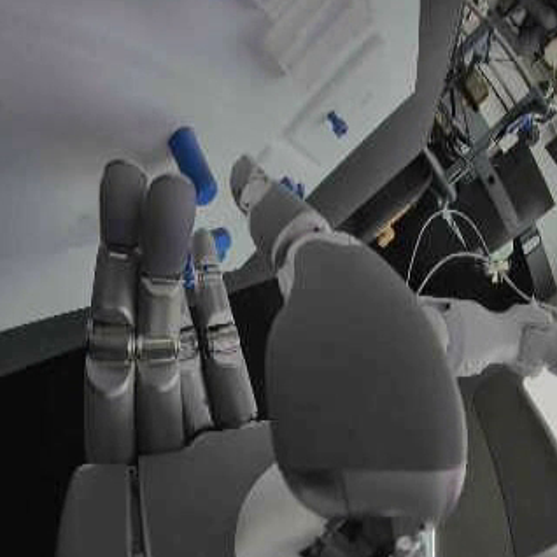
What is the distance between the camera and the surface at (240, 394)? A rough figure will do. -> 10 centimeters.
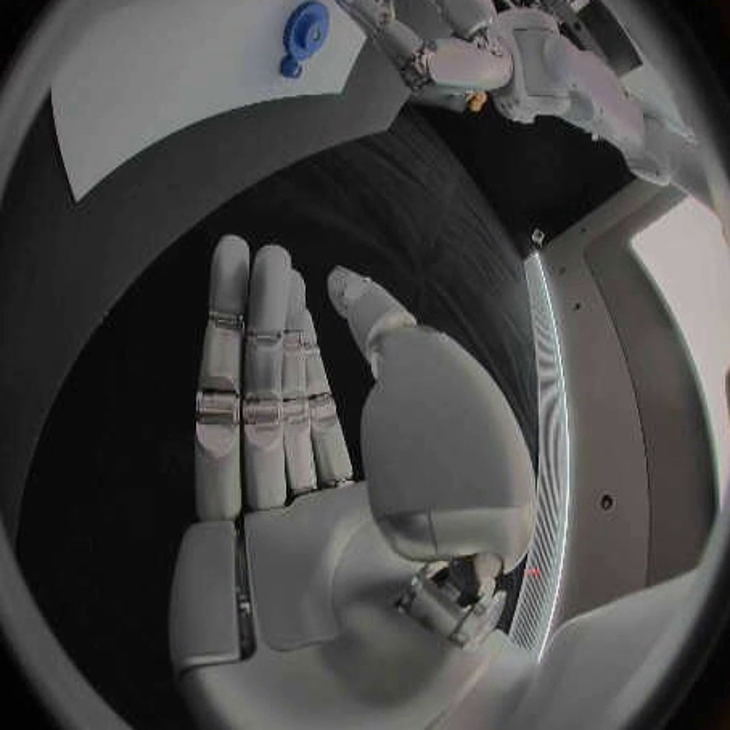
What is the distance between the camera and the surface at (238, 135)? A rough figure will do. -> 17 centimeters.
